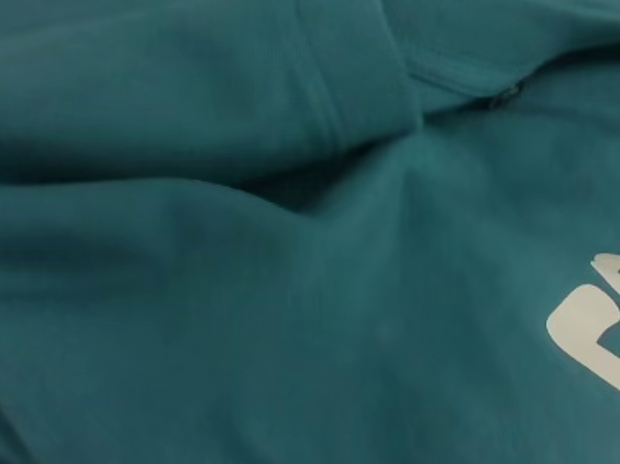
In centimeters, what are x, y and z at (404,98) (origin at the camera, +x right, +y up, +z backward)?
(3.0, 4.2, -31.6)

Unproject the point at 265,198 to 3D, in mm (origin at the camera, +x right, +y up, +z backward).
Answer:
(-13, 10, -293)

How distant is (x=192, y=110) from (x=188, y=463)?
0.11 metres

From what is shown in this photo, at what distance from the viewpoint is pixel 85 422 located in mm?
223

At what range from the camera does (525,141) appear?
329 millimetres

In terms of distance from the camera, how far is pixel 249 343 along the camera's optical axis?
24.8 centimetres

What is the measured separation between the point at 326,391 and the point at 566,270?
87 mm

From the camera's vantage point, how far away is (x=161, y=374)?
0.24 metres

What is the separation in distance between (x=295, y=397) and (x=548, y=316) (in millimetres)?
78

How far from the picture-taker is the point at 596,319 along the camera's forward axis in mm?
277

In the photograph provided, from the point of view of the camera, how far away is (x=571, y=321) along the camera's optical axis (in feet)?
0.90

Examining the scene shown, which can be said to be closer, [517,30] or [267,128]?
[267,128]

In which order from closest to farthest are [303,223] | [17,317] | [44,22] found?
[17,317], [303,223], [44,22]

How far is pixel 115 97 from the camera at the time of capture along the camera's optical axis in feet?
0.93

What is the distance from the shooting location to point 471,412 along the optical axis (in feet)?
0.80

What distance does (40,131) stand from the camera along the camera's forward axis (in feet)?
0.89

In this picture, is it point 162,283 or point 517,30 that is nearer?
point 162,283

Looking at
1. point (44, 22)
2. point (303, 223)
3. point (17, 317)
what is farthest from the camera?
point (44, 22)

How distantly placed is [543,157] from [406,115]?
0.05m

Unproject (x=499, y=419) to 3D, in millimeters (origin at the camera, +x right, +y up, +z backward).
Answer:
(46, -46, -244)

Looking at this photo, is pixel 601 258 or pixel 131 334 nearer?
pixel 131 334

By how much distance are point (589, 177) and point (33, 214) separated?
0.567 feet

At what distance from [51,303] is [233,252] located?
0.163 ft
